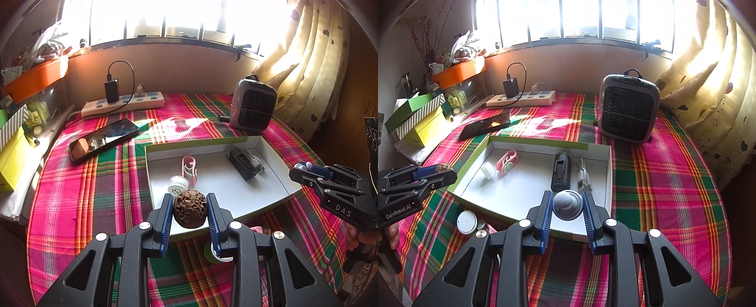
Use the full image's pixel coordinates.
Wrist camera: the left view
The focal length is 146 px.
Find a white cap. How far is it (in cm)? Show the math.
Location: (177, 184)
Edges: (168, 184), (188, 188)
Apparent size = sqrt((188 - 168)^2 + (188 - 184)^2) = 20 px
Physical size: about 2.6 cm
Distance from the camera = focal length * physical size / apparent size = 146 * 2.6 / 20 = 19.0 cm
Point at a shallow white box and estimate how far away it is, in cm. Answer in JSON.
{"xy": [274, 155], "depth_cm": 25.7}
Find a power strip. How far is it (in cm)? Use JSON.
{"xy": [122, 101], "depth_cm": 37.1}
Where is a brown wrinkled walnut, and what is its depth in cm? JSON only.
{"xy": [190, 209], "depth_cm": 10.0}
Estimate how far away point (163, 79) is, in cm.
48.4
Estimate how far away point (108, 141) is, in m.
0.258
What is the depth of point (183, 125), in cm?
33.8
